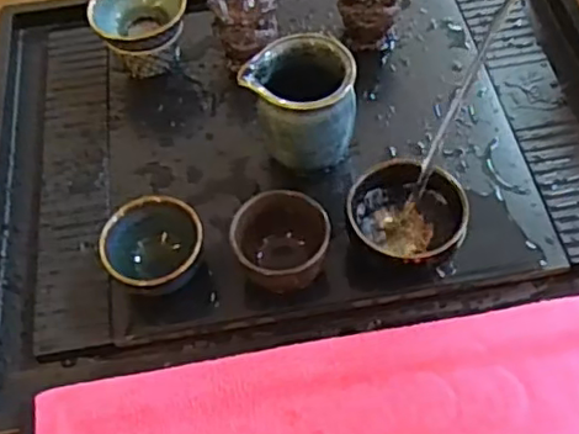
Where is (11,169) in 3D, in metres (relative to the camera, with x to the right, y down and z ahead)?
(-0.214, -0.037, 0.558)

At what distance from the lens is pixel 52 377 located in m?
0.457

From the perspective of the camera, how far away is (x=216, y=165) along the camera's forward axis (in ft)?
1.743

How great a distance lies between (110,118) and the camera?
0.564 metres

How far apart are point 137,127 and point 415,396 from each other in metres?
0.293

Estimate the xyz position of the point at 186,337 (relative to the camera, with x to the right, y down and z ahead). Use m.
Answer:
(-0.066, 0.077, 0.466)

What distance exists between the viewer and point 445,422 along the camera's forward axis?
40.3 centimetres

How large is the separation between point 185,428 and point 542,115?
0.338m

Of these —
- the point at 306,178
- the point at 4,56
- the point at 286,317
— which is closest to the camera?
the point at 286,317

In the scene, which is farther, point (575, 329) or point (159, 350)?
point (159, 350)

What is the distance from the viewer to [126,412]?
16.28 inches

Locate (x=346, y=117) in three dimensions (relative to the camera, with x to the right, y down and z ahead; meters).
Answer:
(0.039, -0.068, 0.493)

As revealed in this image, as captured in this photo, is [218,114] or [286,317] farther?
[218,114]

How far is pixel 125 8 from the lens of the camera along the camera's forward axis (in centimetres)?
57.3

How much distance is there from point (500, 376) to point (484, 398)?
0.056 ft

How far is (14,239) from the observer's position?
0.525 metres

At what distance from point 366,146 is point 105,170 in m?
0.194

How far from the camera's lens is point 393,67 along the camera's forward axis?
578 millimetres

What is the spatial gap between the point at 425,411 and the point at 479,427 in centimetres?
3.0

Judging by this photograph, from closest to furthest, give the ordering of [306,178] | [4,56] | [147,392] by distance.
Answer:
[147,392] → [306,178] → [4,56]

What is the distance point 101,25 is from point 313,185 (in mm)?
210

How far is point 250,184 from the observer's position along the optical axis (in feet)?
1.700
